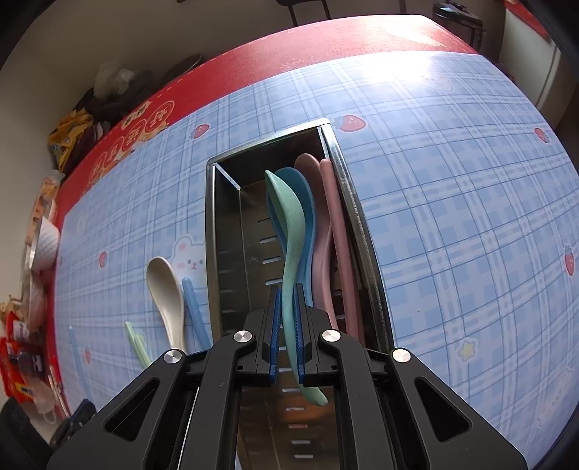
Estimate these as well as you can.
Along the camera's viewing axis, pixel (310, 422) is 4.6 inches out.
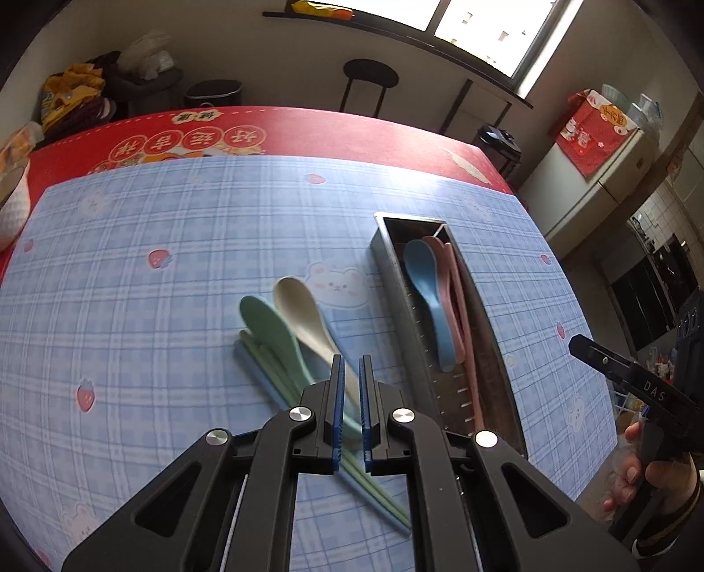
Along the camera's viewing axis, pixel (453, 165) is 19.6 inches out.
